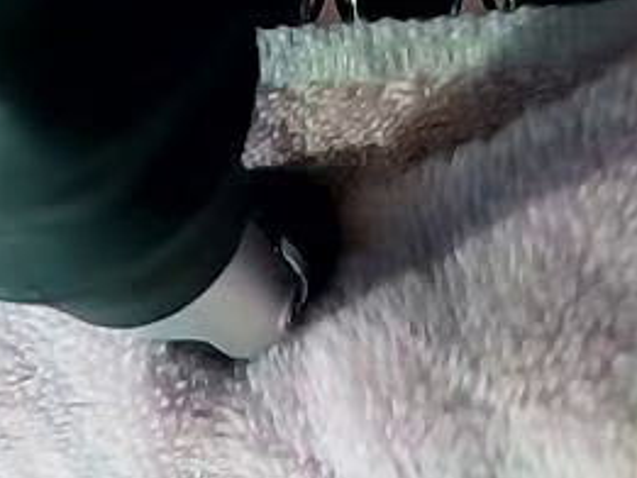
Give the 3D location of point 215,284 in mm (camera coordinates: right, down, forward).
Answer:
(-11, 5, 80)

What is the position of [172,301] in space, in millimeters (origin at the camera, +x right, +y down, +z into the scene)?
(-16, 7, 84)

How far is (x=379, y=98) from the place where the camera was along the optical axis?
95 millimetres

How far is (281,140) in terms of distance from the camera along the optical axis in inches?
3.82

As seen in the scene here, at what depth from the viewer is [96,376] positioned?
0.097 m

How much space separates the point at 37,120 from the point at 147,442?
0.170ft

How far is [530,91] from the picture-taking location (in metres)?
0.094

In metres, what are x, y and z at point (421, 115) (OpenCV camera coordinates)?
(0.012, -0.014, 0.094)

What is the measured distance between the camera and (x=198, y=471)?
9.7cm

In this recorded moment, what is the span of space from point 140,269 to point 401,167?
0.034 meters

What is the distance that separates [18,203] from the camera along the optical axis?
0.209 ft

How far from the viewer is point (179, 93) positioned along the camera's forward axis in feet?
0.228

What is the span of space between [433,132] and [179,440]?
49 mm

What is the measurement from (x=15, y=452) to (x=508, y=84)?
81 mm

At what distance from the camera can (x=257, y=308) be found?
82 mm

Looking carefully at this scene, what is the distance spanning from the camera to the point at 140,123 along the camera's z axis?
0.219ft
